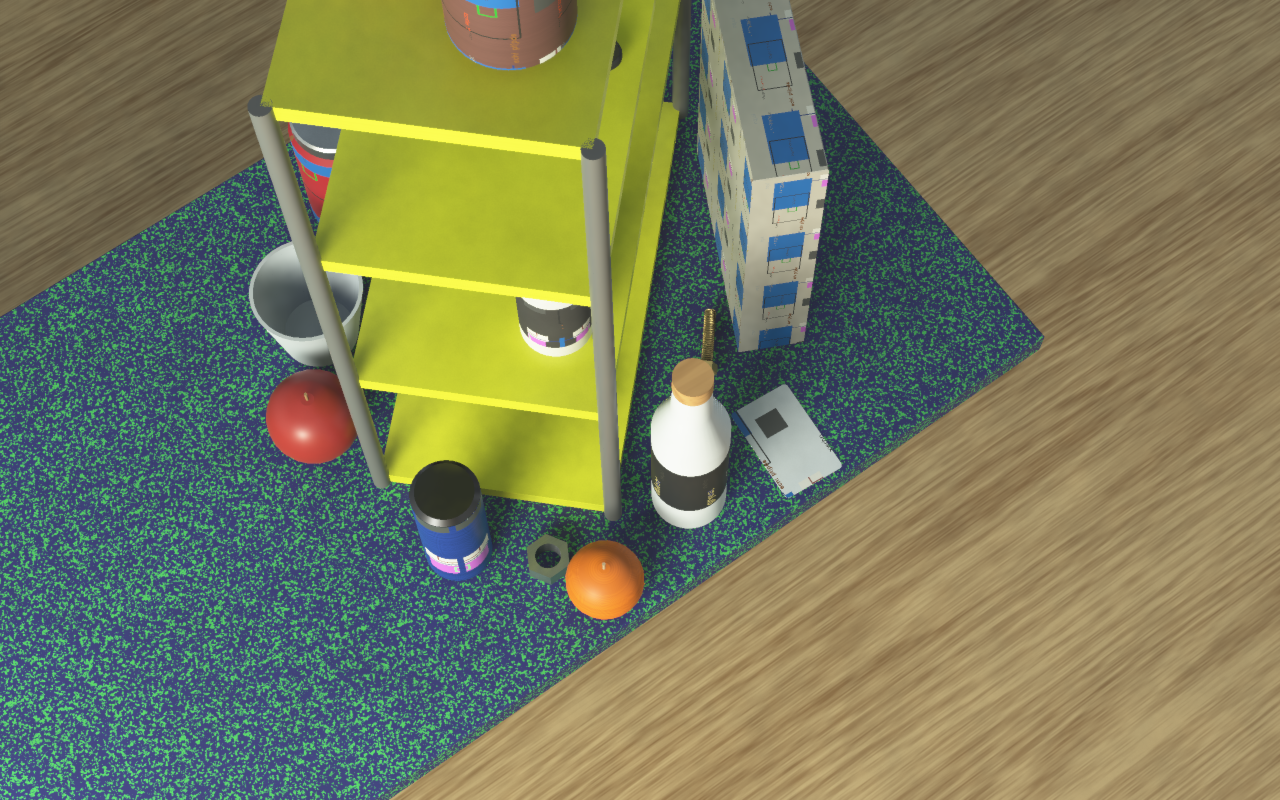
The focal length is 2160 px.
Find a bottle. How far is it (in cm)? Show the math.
Pixel: (690, 449)
Endpoints: (651, 443), (729, 443)
Span in pixels = 729 − 651 = 78 px
True span ≈ 5.8 cm
Depth = focal length × true span / span in pixels = 2160 × 5.8 / 78 = 160.6 cm
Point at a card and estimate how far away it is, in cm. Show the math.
Pixel: (786, 440)
Endpoints: (758, 398), (814, 482)
Span in pixels = √((814 − 758)² + (482 − 398)²) = 101 px
True span ≈ 8.4 cm
Depth = focal length × true span / span in pixels = 2160 × 8.4 / 101 = 179.6 cm
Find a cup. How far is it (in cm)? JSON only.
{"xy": [295, 308], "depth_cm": 180.0}
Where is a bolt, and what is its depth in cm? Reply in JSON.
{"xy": [709, 338], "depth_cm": 177.7}
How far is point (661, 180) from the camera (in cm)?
183.4
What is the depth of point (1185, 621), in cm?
242.5
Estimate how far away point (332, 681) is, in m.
1.677
